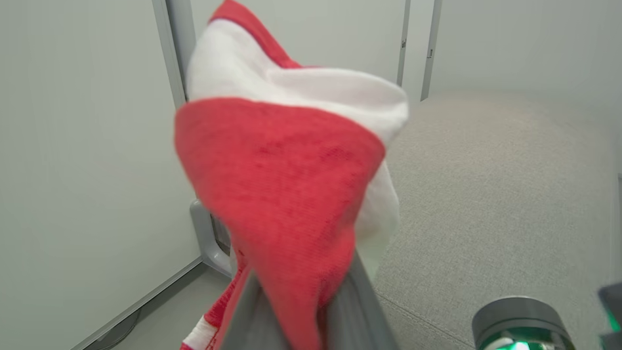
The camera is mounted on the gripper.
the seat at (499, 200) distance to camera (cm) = 49
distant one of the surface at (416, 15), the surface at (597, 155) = surface at (416, 15)
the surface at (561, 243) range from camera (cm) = 42
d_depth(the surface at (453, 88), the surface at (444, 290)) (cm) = 91
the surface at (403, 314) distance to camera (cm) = 37
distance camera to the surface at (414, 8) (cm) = 122
